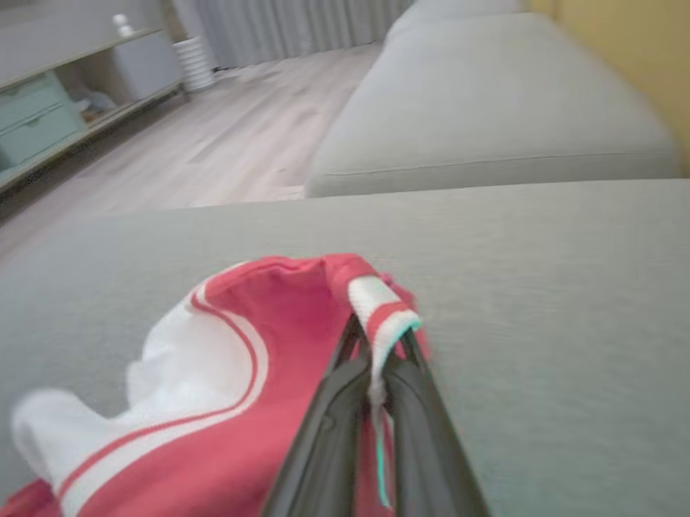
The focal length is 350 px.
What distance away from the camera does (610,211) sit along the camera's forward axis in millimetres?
283

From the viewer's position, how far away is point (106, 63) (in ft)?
7.650

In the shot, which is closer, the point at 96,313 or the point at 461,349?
the point at 461,349

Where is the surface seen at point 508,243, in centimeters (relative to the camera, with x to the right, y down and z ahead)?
(13.0, -1.2, 27.4)

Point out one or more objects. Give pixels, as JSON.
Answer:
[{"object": "garment", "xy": [200, 373]}]

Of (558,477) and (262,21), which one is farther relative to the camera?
(262,21)

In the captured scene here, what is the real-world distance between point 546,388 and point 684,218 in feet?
0.680

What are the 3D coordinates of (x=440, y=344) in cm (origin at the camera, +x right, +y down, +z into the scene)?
(5.9, 5.3, 21.3)

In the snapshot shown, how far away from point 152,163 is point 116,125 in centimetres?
123.3

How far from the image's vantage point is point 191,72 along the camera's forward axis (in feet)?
9.875

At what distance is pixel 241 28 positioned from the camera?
3.501 m

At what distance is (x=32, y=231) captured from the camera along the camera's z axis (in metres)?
1.586

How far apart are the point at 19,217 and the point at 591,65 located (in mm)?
2293

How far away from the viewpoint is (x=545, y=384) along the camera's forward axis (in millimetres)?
178

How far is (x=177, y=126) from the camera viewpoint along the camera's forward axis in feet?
7.843

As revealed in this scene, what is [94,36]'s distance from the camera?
98.75 inches

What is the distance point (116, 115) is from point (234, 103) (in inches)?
28.01

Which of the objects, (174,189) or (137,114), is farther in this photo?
(137,114)
